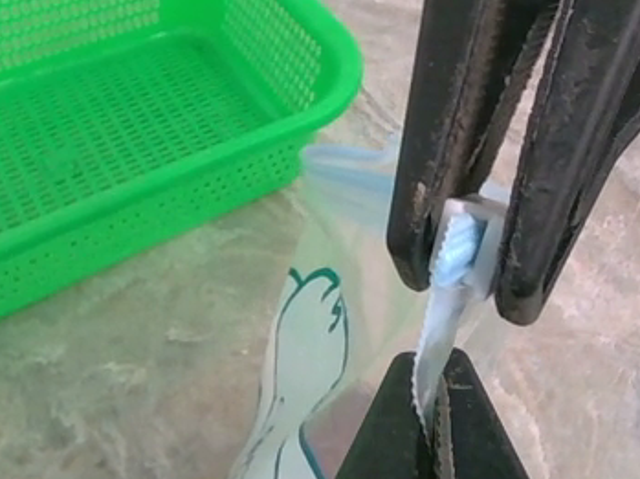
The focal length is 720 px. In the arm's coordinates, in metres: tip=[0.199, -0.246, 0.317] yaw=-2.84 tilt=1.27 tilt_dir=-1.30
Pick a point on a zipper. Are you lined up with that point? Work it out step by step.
Zipper: pixel (463, 245)
Spot straight below the gripper: (431, 390)
Error right in the picture ≈ 0.001 m
Error up in the picture ≈ 0.005 m
Picture right, in the arm's axes = (cos(yaw), sin(yaw)) = (cos(-2.84), sin(-2.84)) = (-0.955, -0.297)
Picture up, in the arm's axes = (-sin(yaw), cos(yaw)) = (0.297, -0.955)
Move = error right × picture right + error up × picture up = 0.001 × (-0.955, -0.297) + 0.005 × (0.297, -0.955) = (0.001, -0.005) m
New position = tip + move = (0.199, -0.246) + (0.001, -0.005) = (0.200, -0.251) m
Distance to move = √(0.001² + (-0.005)²) = 0.005 m
Lined up (within 0.02 m)? 0.005 < 0.02, so yes
